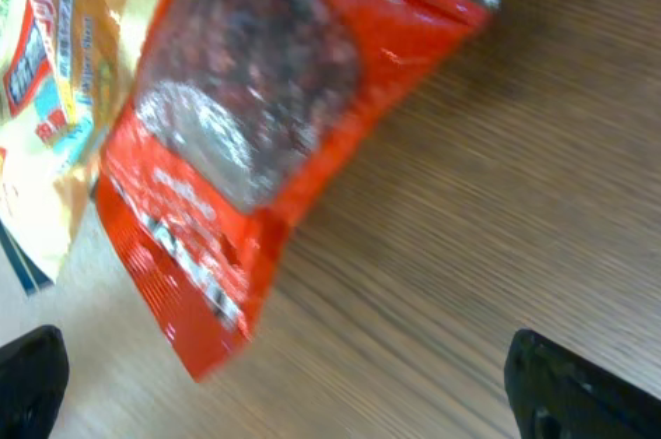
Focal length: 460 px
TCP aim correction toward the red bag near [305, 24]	0.2 inches to the right and 2.3 inches up
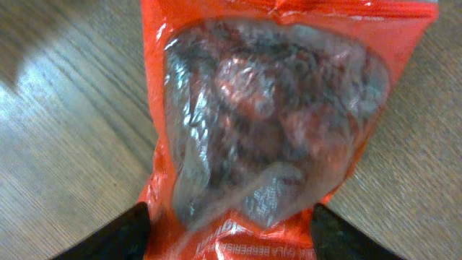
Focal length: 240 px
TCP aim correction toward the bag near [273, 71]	0.7 inches to the right and 2.1 inches up
